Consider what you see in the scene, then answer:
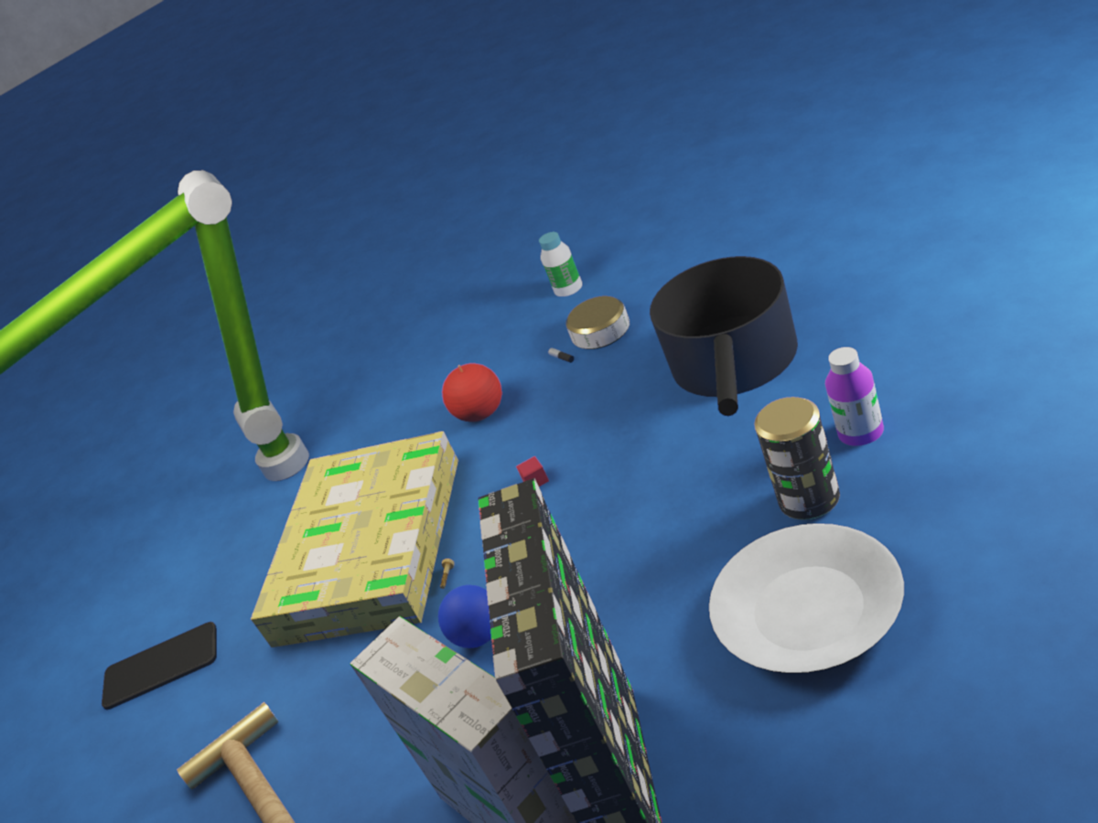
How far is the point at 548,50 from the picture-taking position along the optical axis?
2.599m

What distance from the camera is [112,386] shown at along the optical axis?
2.048m

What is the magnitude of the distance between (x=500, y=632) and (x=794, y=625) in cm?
39.6

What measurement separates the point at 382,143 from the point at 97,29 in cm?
227.8

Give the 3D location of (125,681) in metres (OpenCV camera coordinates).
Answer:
(-0.505, 0.323, 1.410)

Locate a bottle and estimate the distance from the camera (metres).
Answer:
(853, 399), 1.271 metres

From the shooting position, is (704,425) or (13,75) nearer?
(704,425)

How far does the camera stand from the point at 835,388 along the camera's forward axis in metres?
1.274

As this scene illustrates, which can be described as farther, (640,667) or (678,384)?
(678,384)

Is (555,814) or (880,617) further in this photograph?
(880,617)

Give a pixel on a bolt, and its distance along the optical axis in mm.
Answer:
(446, 566), 1372 mm

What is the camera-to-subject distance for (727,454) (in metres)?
1.373

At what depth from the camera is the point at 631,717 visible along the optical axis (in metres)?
1.074

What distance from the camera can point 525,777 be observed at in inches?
37.21

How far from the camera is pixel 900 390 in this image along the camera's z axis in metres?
1.359

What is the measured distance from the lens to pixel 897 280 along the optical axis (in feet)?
4.999

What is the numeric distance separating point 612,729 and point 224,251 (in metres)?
0.843

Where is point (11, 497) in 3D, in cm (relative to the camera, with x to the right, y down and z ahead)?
(-85.0, 13.5, 186.6)

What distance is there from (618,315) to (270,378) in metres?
0.604
